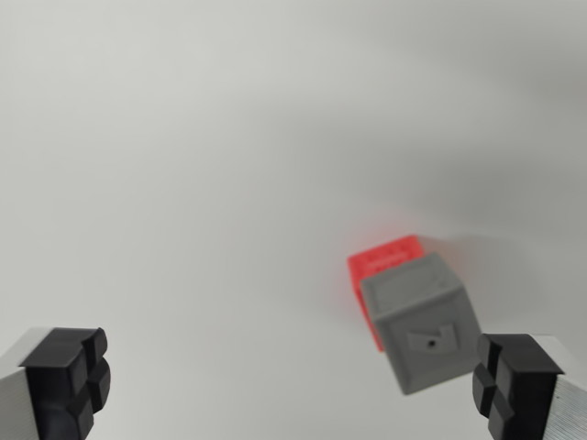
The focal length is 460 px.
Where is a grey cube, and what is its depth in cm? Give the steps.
Location: (420, 321)
Endpoints: (401, 264), (448, 380)
Size in pixels = √((448 − 401)² + (380 − 264)²) = 125 px
Real size ≈ 7.4 cm
Depth = focal length × real size / size in pixels = 460 × 7.4 / 125 = 27.2 cm
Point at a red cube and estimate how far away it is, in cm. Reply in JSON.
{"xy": [381, 261], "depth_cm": 33.5}
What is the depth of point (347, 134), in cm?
33.1
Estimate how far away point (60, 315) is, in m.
0.382
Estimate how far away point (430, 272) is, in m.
0.281
